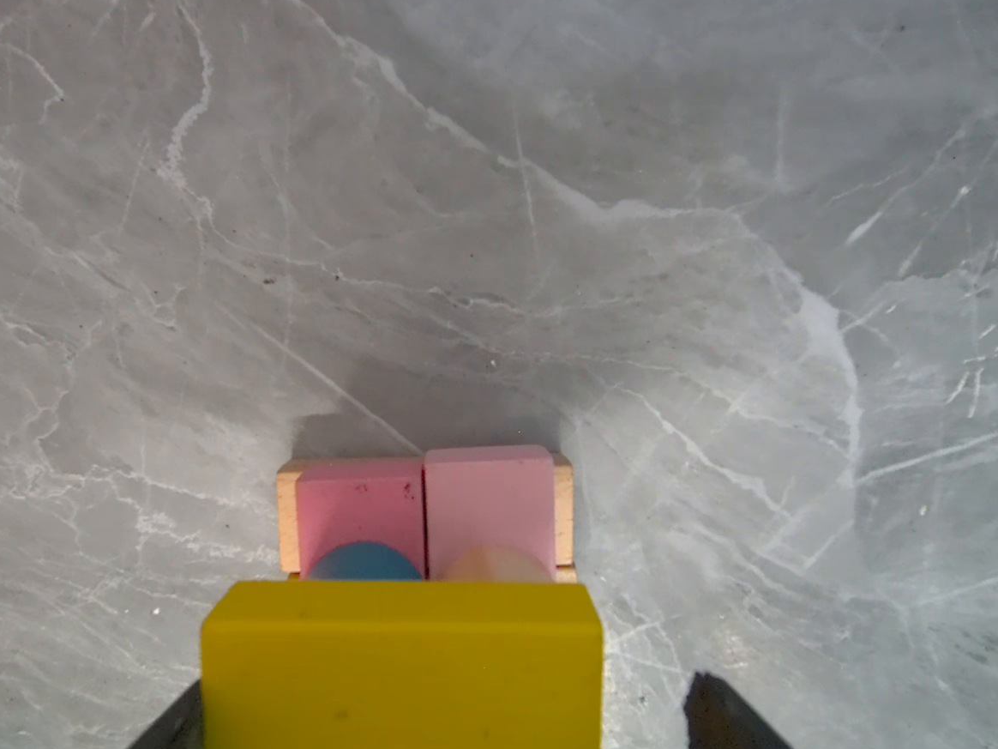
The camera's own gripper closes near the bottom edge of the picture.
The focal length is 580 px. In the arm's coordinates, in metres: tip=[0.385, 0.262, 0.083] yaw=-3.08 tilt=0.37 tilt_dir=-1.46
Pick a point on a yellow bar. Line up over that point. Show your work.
Yellow bar: pixel (405, 700)
Spot straight below the gripper: (452, 708)
Error right in the picture ≈ -0.007 m
Error up in the picture ≈ 0.007 m
Picture right, in the arm's axes = (cos(yaw), sin(yaw)) = (cos(-3.08), sin(-3.08)) = (-0.998, -0.062)
Picture up, in the arm's axes = (-sin(yaw), cos(yaw)) = (0.062, -0.998)
Move = error right * picture right + error up * picture up = -0.007 * (-0.998, -0.062) + 0.007 * (0.062, -0.998) = (0.007, -0.007) m
Goal = tip + move = (0.385, 0.262) + (0.007, -0.007) = (0.392, 0.255) m
Distance to move = sqrt(0.007^2 + (-0.007)^2) = 0.010 m
Lined up before moving (within 0.02 m)? 0.010 < 0.02, so yes
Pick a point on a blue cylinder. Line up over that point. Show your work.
Blue cylinder: pixel (365, 560)
Spot straight below the gripper: (452, 708)
Error right in the picture ≈ -0.019 m
Error up in the picture ≈ 0.011 m
Picture right, in the arm's axes = (cos(yaw), sin(yaw)) = (cos(-3.08), sin(-3.08)) = (-0.998, -0.062)
Picture up, in the arm's axes = (-sin(yaw), cos(yaw)) = (0.062, -0.998)
Move = error right * picture right + error up * picture up = -0.019 * (-0.998, -0.062) + 0.011 * (0.062, -0.998) = (0.020, -0.010) m
Goal = tip + move = (0.385, 0.262) + (0.020, -0.010) = (0.405, 0.252) m
Distance to move = sqrt(0.020^2 + (-0.010)^2) = 0.022 m
Lined up before moving (within 0.02 m)? 0.022 >= 0.02, so no
